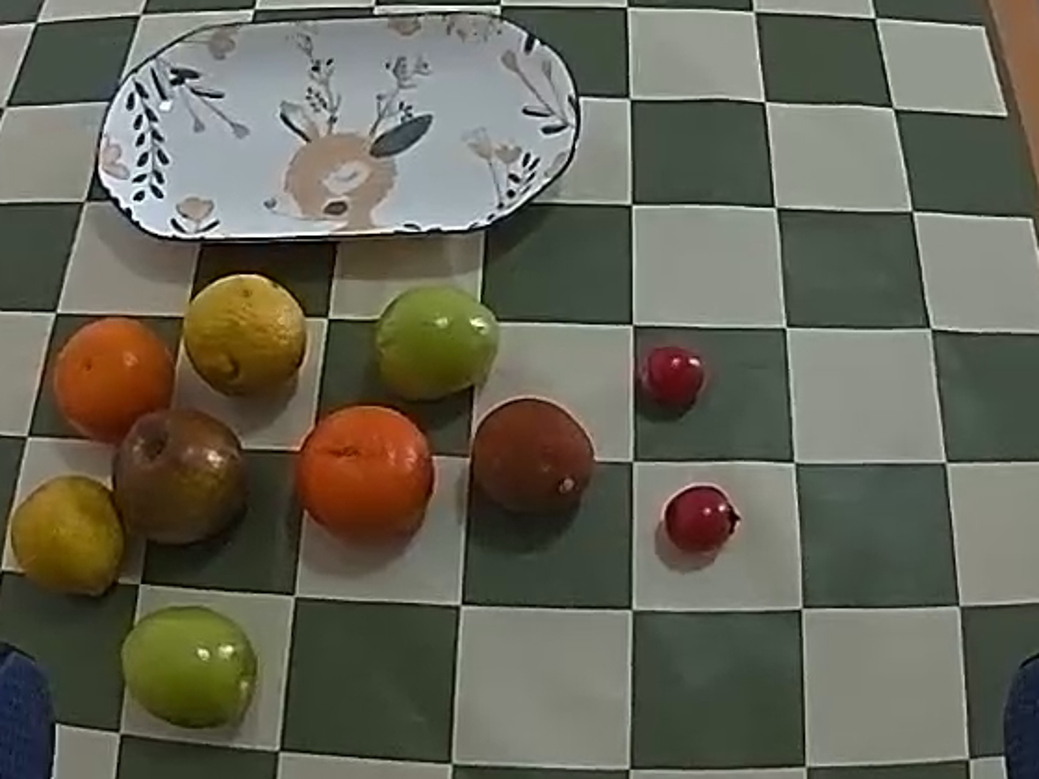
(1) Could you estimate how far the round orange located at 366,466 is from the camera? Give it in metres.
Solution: 0.498 metres
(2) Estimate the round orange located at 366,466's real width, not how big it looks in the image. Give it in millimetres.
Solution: 62 millimetres
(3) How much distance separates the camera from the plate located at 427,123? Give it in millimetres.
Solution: 632 millimetres
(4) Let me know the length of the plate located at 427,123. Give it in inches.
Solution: 10.7 inches
